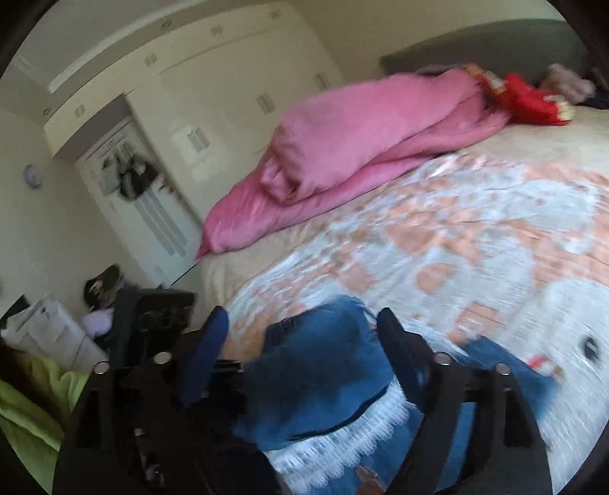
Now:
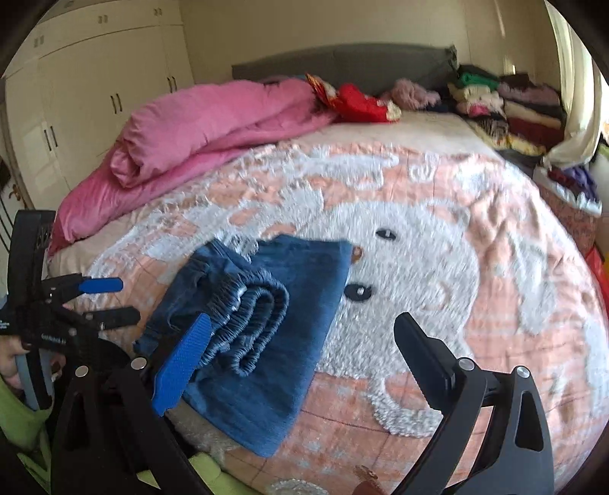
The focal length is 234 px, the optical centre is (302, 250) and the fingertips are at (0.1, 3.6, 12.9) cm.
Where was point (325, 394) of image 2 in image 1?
out of view
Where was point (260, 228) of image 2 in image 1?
[456, 306]
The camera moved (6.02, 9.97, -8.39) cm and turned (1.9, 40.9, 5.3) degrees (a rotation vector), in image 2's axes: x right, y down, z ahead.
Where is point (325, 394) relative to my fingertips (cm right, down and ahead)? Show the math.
In image 1: out of view, so can't triangulate
Depth by eye ≈ 17.2 cm
Right of the camera ≈ 2.0 cm
Down from the camera ≈ 12.3 cm
Offset = (right, down, depth) - fingertips = (2.0, 12.3, 17.2) - (0.1, 3.6, 12.9) = (1.9, 8.7, 4.3) cm
Between the fingers? no
